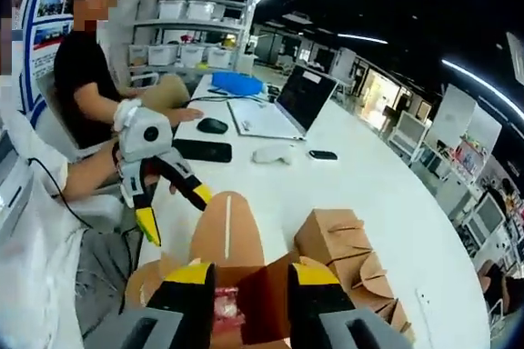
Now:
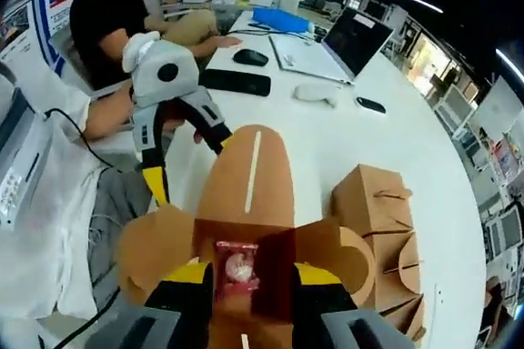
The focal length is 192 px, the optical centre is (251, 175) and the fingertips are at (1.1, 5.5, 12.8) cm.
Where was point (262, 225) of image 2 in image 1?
[240, 267]
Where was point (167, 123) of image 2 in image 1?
[148, 177]
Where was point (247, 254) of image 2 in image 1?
[231, 296]
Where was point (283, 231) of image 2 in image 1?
[257, 270]
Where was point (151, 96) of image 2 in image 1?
[137, 153]
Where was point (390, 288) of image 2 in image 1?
[362, 300]
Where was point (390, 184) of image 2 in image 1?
[343, 219]
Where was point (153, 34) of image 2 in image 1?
[136, 101]
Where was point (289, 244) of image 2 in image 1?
[264, 280]
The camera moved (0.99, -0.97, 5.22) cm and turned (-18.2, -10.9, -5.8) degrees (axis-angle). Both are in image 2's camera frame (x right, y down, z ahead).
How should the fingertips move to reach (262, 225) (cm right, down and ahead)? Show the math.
Match in image 1: (240, 267)
Lens distortion: too large to triangulate
Depth by eye ≈ 17.7 cm
Right of the camera = (x - centre x) * depth / focal length = (262 - 251) * 17.7 / 192 = 1.0 cm
Down from the camera = (y - centre y) * depth / focal length = (225 - 175) * 17.7 / 192 = 4.6 cm
Offset = (right, down, depth) - fingertips = (1.0, 4.6, 17.7) - (1.1, 5.5, 12.8) = (-0.1, -0.9, 4.9) cm
If I closed now, would that point be between the fingertips? no
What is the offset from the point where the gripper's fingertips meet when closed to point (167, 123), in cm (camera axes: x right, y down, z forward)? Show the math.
Match in image 1: (148, 177)
Lens distortion: too large to triangulate
Depth by eye ≈ 23.4 cm
Right of the camera ≈ -11.2 cm
Down from the camera ≈ -7.1 cm
Offset = (right, down, depth) - fingertips = (-11.2, -7.1, 23.4) - (1.1, 5.5, 12.8) = (-12.3, -12.6, 10.6) cm
If I closed now, would that point be between the fingertips? no
